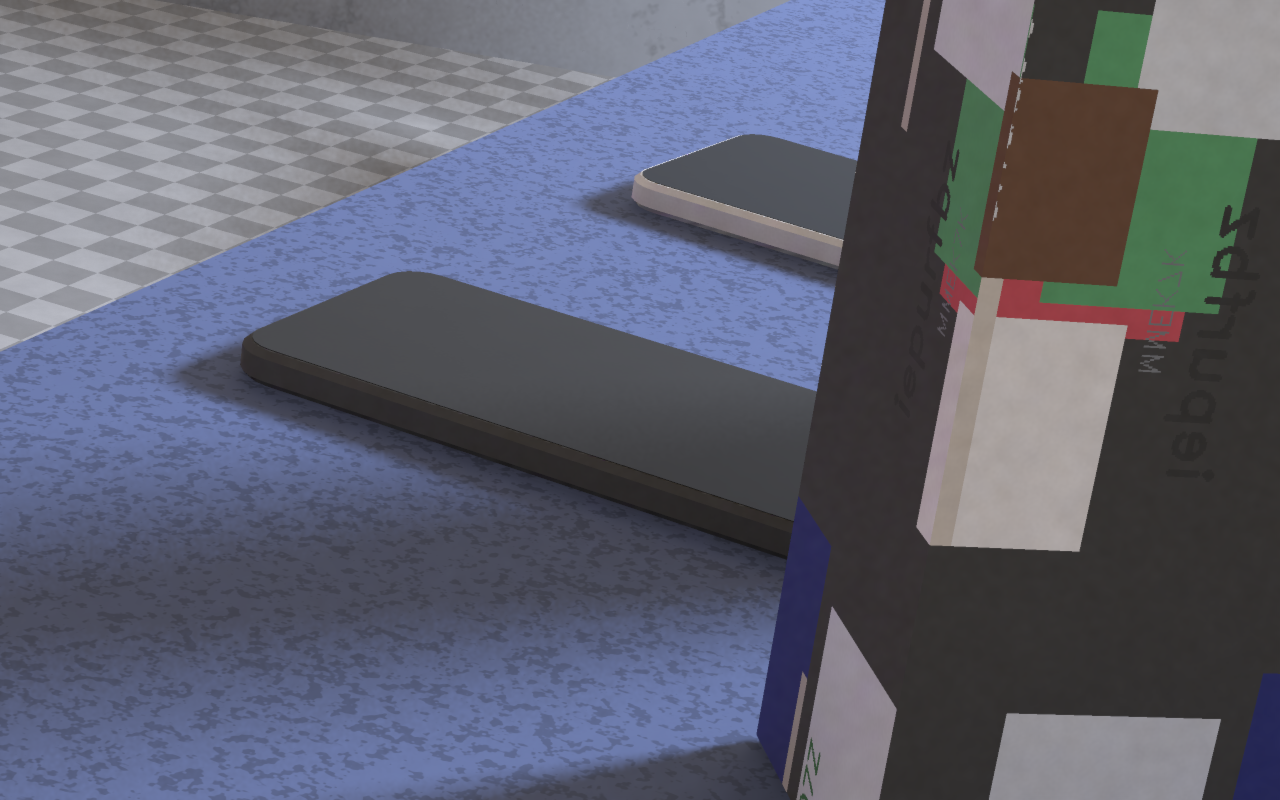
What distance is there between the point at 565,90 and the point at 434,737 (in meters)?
3.07

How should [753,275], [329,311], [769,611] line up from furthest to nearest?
[753,275] → [329,311] → [769,611]

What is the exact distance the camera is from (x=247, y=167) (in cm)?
306.3

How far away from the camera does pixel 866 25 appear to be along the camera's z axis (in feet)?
3.39

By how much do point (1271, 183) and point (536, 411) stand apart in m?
0.23

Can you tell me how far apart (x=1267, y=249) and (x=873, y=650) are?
86mm

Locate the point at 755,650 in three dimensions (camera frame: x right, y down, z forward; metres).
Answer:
(0.021, 0.046, 0.543)

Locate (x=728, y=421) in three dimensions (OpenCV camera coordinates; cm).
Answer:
(1.9, 0.5, 62.8)

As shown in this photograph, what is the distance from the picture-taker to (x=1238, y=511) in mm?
441

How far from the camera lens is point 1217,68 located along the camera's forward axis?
412mm

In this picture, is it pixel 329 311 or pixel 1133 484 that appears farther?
pixel 329 311

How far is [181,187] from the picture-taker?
9.740 ft

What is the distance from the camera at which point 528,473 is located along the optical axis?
606 mm

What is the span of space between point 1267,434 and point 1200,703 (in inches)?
1.77

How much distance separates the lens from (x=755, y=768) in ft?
1.64

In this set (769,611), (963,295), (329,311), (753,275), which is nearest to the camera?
(963,295)

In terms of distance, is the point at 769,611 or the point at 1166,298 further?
the point at 769,611

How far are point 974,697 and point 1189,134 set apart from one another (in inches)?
3.58

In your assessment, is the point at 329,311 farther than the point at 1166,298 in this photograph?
Yes

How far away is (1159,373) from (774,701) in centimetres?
10.4

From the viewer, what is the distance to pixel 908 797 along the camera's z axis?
0.45m

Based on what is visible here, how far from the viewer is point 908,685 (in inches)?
17.31

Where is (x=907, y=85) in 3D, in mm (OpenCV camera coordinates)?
(41, -48, 451)
